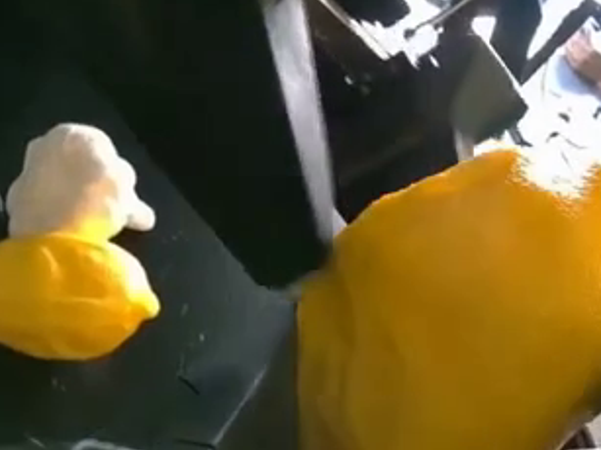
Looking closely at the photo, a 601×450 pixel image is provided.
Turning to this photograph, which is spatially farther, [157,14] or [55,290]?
[55,290]

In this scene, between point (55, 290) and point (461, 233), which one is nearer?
point (461, 233)

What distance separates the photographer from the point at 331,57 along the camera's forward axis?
0.548 feet

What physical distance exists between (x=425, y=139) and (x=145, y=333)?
210 mm

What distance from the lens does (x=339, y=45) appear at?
166mm

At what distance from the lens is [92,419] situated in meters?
0.28

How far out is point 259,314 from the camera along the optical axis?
14.15 inches

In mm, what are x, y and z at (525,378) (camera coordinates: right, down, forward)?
(30, 20, 80)

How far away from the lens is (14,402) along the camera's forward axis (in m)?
0.27

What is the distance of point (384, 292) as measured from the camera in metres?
0.09

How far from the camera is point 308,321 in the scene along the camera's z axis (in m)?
0.09

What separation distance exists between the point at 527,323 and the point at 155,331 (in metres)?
0.26

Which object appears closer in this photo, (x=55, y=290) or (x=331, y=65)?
(x=331, y=65)

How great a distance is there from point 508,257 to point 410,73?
89 millimetres

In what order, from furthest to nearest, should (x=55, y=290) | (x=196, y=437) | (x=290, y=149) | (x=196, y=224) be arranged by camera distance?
(x=196, y=224), (x=55, y=290), (x=290, y=149), (x=196, y=437)

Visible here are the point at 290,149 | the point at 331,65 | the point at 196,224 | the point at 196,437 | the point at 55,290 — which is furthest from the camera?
the point at 196,224

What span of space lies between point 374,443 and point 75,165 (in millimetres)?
236

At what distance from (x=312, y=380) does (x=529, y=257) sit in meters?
0.04

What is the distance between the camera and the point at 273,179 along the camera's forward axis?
0.09 m

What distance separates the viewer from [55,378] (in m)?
0.28

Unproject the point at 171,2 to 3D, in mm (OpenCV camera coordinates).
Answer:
(-17, -30, 90)

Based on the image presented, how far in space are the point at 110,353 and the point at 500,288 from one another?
0.25 meters

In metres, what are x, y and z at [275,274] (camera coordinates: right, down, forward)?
(-0.003, 0.007, 0.089)
